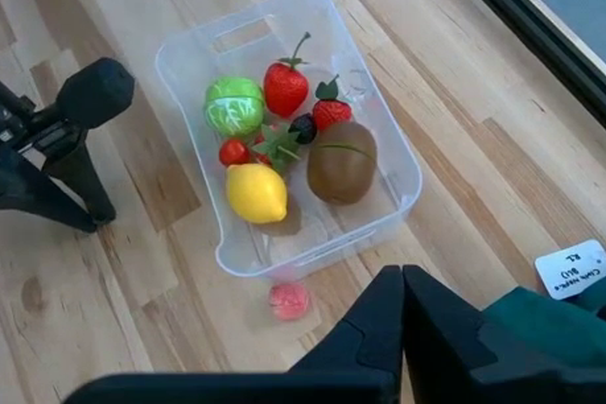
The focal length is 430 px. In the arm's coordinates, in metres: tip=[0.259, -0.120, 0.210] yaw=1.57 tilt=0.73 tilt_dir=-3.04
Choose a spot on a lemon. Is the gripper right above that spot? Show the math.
Lemon: at (258, 192)
Where the gripper would land: (400, 344)
Offset right in the image ≈ -0.104 m
Offset up in the image ≈ 0.107 m
Image right, in the arm's axes = (cos(yaw), sin(yaw)) = (cos(1.57), sin(1.57)) = (0.001, 1.000)
Image up, in the arm's axes = (-sin(yaw), cos(yaw)) = (-1.000, 0.001)
Move = offset right · image right + offset up · image up = -0.104 · (0.001, 1.000) + 0.107 · (-1.000, 0.001) = (-0.107, -0.104) m
New position = tip + move = (0.259, -0.120) + (-0.107, -0.104) = (0.152, -0.224) m
Distance to move = √((-0.107)² + (-0.104)²) = 0.149 m
Lined up (within 0.02 m)? 0.149 ≥ 0.02, so no
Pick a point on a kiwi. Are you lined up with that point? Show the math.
Kiwi: at (339, 160)
Where the gripper would land: (400, 344)
Offset right in the image ≈ -0.041 m
Offset up in the image ≈ 0.126 m
Image right, in the arm's axes = (cos(yaw), sin(yaw)) = (cos(1.57), sin(1.57)) = (0.001, 1.000)
Image up, in the arm's axes = (-sin(yaw), cos(yaw)) = (-1.000, 0.001)
Move = offset right · image right + offset up · image up = -0.041 · (0.001, 1.000) + 0.126 · (-1.000, 0.001) = (-0.126, -0.041) m
New position = tip + move = (0.259, -0.120) + (-0.126, -0.041) = (0.133, -0.161) m
Distance to move = √((-0.126)² + (-0.041)²) = 0.133 m
Lined up (within 0.02 m)? 0.133 ≥ 0.02, so no
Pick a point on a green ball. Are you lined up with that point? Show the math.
Green ball: at (234, 106)
Where the gripper would land: (400, 344)
Offset right in the image ≈ -0.132 m
Offset up in the image ≈ 0.185 m
Image right, in the arm's axes = (cos(yaw), sin(yaw)) = (cos(1.57), sin(1.57)) = (0.001, 1.000)
Image up, in the arm's axes = (-sin(yaw), cos(yaw)) = (-1.000, 0.001)
Move = offset right · image right + offset up · image up = -0.132 · (0.001, 1.000) + 0.185 · (-1.000, 0.001) = (-0.185, -0.132) m
New position = tip + move = (0.259, -0.120) + (-0.185, -0.132) = (0.074, -0.252) m
Distance to move = √((-0.185)² + (-0.132)²) = 0.227 m
Lined up (within 0.02 m)? 0.227 ≥ 0.02, so no
